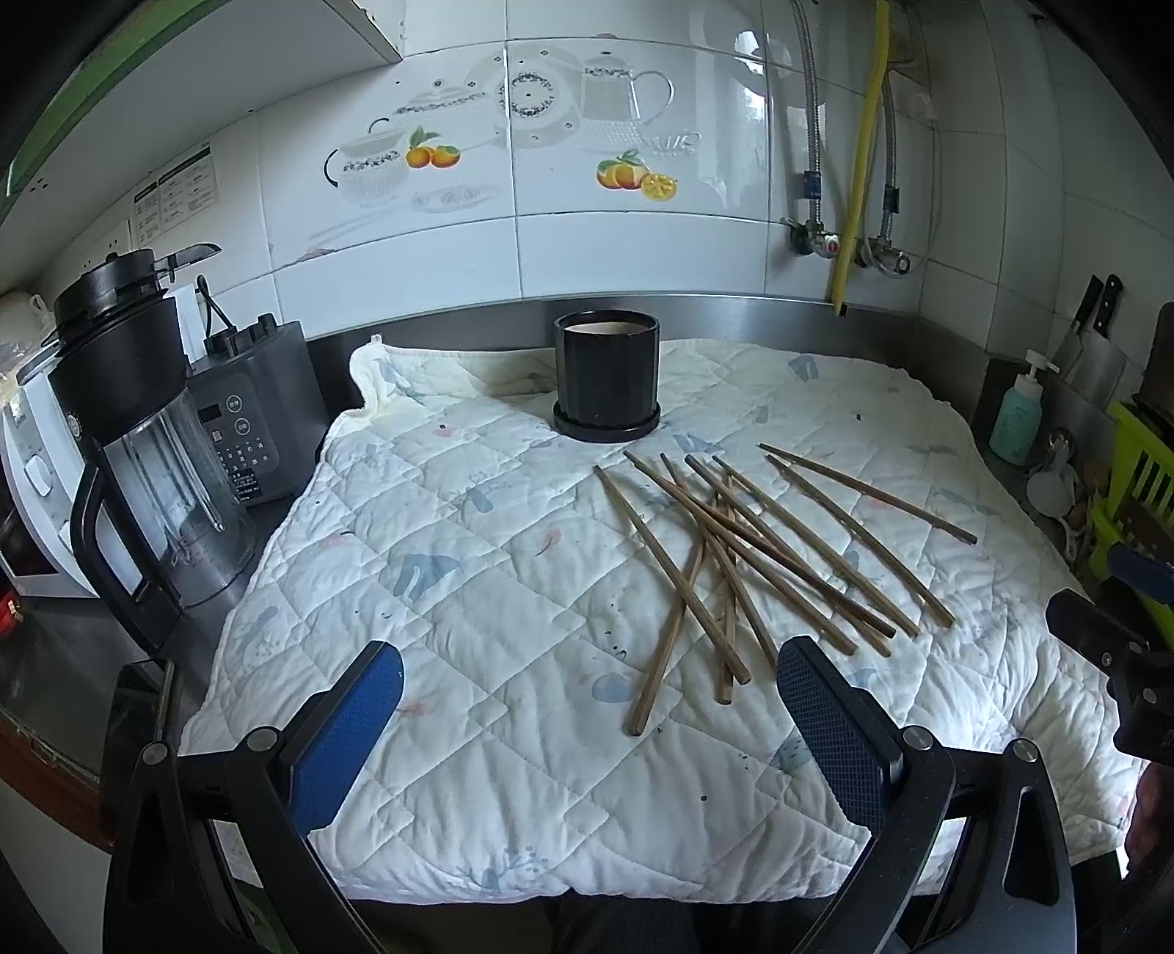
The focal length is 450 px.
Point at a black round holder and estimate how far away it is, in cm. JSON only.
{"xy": [606, 386], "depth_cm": 41.5}
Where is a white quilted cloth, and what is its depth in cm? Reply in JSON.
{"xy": [469, 558], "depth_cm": 31.5}
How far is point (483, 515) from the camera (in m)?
0.355
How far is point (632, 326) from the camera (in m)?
0.453
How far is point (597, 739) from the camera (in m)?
0.207
